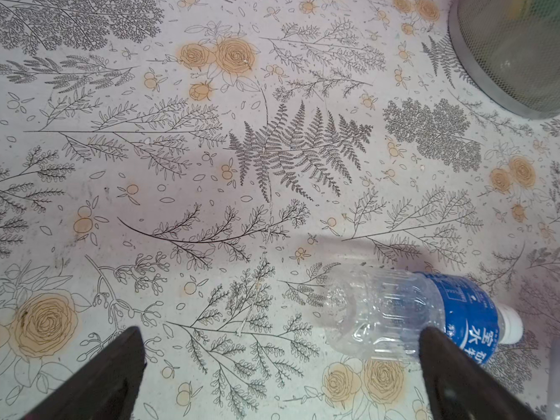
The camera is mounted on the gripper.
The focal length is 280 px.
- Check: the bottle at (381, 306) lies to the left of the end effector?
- Nope
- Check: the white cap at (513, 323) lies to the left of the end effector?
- Nope
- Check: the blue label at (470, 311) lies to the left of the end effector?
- Nope
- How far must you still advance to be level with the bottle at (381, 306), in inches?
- 2.9 in from the fingertips.
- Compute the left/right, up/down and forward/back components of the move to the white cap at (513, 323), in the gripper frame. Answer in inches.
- Using the gripper's own axes, the move from the fingertips to the white cap at (513, 323) is 7.2 in to the right, 4.4 in down and 3.6 in forward.
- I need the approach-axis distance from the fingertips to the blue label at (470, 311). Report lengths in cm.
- 7.8 cm from the fingertips.
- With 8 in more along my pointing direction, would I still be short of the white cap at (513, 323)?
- Nope
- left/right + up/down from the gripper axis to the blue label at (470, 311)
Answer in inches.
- Shift 5.2 in to the right and 3.3 in down.
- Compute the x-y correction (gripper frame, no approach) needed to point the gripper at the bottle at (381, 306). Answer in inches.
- Aligning the claw with the bottle at (381, 306) in the end effector's frame takes 2.6 in to the right and 2.9 in down.
